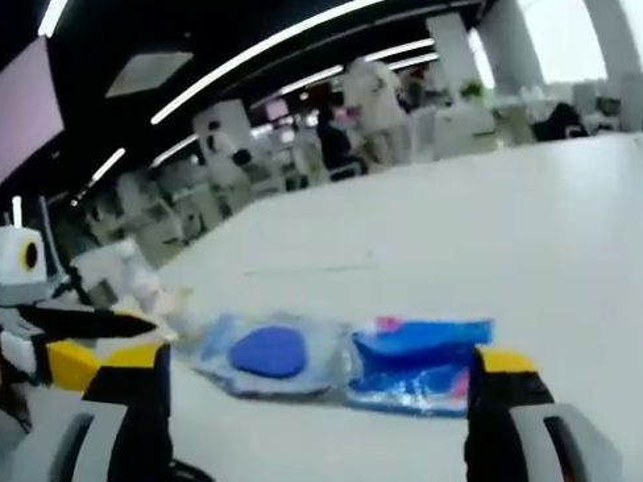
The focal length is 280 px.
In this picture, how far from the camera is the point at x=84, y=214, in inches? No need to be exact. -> That's 150 in.
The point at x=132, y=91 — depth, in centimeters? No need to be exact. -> Maybe 263 cm.
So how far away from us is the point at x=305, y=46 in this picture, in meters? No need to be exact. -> 4.09 m, roughly.
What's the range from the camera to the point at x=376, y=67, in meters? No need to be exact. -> 2.22 m or so.
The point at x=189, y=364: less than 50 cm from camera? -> yep
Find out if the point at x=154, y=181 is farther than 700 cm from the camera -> nope
